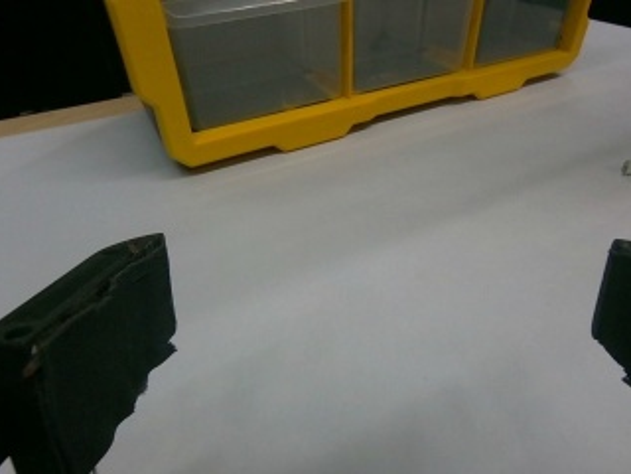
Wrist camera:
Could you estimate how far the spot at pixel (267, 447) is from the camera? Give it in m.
Close to 0.153 m.
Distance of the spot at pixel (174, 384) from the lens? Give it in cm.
Around 17.5 cm.
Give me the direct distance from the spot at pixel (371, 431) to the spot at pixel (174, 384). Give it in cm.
I'd say 8.0 cm.
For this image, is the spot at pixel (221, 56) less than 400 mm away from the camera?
Yes
